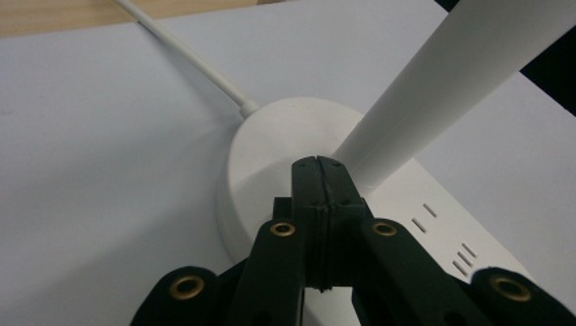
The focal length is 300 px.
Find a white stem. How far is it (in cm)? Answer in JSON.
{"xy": [495, 33], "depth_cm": 6.4}
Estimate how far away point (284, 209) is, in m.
0.084
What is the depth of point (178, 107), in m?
0.157
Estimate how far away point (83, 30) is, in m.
0.163
